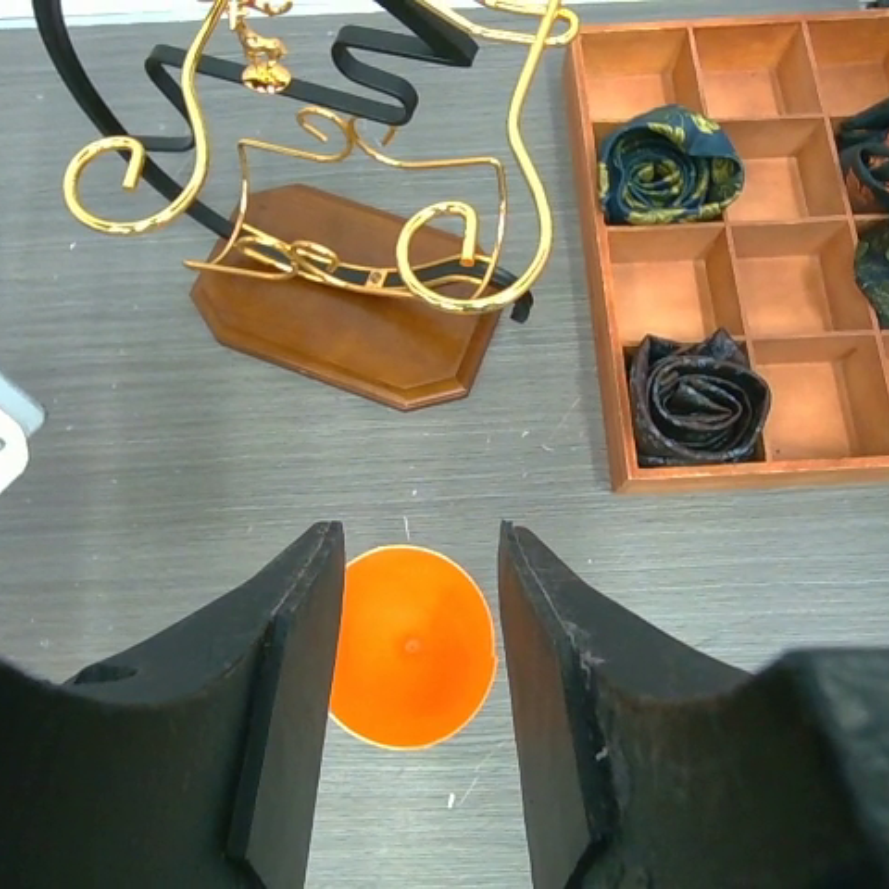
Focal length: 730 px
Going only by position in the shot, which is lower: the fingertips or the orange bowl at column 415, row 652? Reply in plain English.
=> The orange bowl at column 415, row 652 is lower in the shot.
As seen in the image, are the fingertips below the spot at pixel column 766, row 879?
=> No.
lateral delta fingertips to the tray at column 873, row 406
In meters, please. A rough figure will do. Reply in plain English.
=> The lateral move that lines the hand up with the tray at column 873, row 406 is 0.29 meters to the right.
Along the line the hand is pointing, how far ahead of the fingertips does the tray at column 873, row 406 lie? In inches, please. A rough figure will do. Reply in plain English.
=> Counting only the direction the gripper points, the tray at column 873, row 406 is ahead of the jaw tips by 10 inches.
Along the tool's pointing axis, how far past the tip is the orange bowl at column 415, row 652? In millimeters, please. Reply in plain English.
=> The orange bowl at column 415, row 652 lies ahead of the gripper tips, along the gripper axis, by 89 millimeters.
